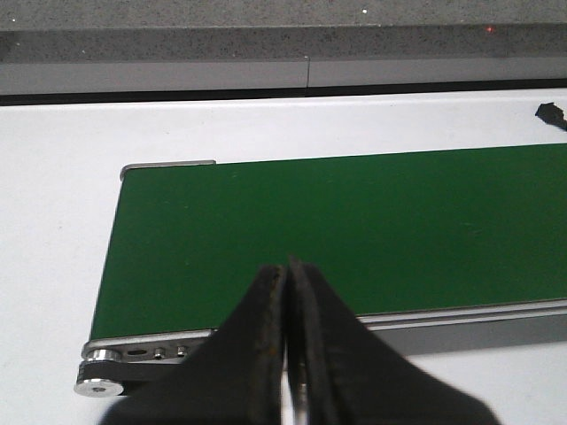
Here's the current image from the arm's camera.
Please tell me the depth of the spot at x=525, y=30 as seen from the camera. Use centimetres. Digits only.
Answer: 50.8
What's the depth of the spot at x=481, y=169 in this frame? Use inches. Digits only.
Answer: 14.8
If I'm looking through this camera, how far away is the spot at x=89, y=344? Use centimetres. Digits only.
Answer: 26.9
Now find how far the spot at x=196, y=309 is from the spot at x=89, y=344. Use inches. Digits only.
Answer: 2.6
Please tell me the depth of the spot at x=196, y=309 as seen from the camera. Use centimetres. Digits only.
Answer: 28.5
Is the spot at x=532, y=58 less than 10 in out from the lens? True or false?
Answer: False.
